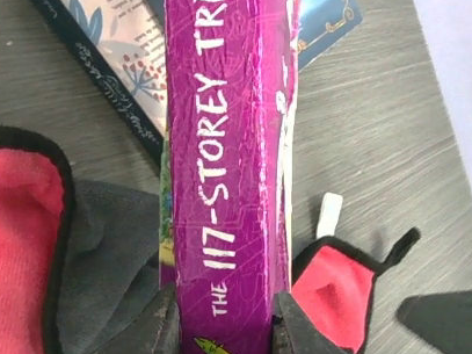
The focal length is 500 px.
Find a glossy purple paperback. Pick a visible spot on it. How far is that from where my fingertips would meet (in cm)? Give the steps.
Where the fingertips would meet: pixel (224, 301), depth ≈ 14.9 cm
Glossy purple paperback: pixel (231, 63), depth ≈ 10.5 cm
Forward = object depth − fingertip depth = 10.5 − 14.9 = -4.4 cm
Right of the fingertips ≈ 0.2 cm
Down from the fingertips ≈ -5.5 cm
Straight-line distance = √(forward² + right² + down²) = √((-4.4)² + 0.2² + (-5.5)²) = 7.0 cm
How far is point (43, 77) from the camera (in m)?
0.251
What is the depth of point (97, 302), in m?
0.236
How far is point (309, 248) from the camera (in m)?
0.330
